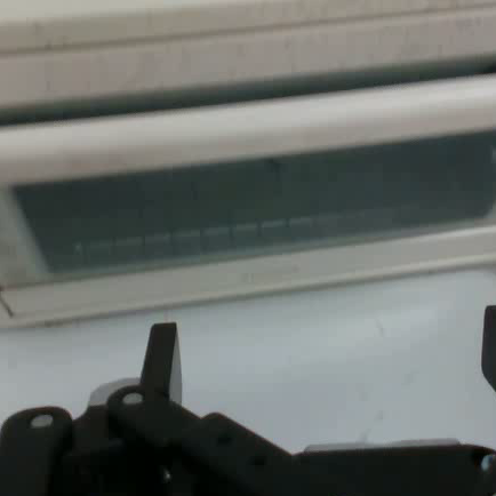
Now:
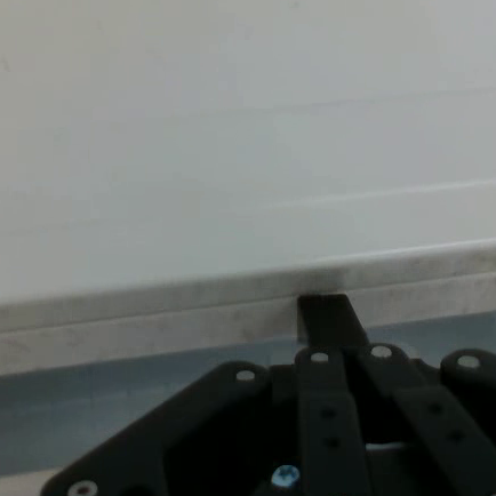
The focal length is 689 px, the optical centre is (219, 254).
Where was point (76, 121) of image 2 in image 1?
out of view
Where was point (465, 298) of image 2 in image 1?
[434, 41]
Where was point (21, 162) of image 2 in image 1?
out of view
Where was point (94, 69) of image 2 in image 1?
out of view
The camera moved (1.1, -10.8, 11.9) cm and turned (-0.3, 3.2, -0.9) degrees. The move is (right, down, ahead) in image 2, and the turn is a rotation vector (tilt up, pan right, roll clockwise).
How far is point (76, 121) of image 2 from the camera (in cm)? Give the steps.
Match in image 1: out of view, so can't triangulate
Depth by eye ~ 20.9 cm
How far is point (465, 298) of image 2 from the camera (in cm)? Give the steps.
Match in image 1: (434, 41)
Lens distortion: small
With the camera's turn undone = (434, 41) rotated by (0.3, -3.2, 0.9) degrees = (396, 43)
Shift in y = 43 - 298 = -255 px
Pixels from centre = 43 - 254 = -211 px
Depth = (focal length * move down - pixels from centre * move ahead) / shift = (689 * (-10.8) - (-211) * 11.9) / (-255) = (-7441.2 - (-2510.9)) / (-255) = -4930.3 / (-255) = 19.3 cm
